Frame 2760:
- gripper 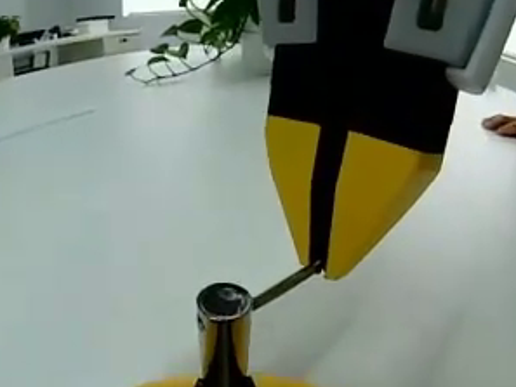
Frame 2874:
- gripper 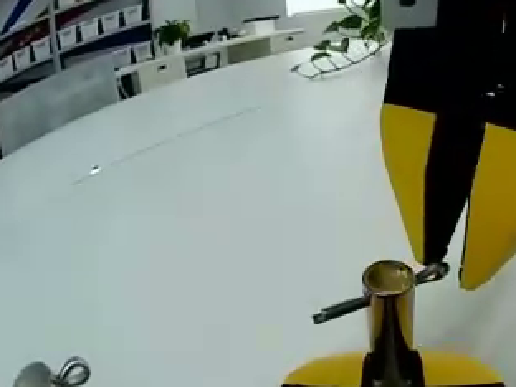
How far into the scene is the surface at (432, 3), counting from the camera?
about 7.2 centimetres
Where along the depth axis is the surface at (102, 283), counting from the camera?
about 21.7 centimetres
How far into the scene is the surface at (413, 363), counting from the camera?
about 8.9 centimetres
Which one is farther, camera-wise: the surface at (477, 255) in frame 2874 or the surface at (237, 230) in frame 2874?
the surface at (237, 230) in frame 2874
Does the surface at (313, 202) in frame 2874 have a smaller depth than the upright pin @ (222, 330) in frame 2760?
no
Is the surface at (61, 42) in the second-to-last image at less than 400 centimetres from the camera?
yes
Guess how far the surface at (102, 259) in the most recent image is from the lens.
about 24.4 centimetres
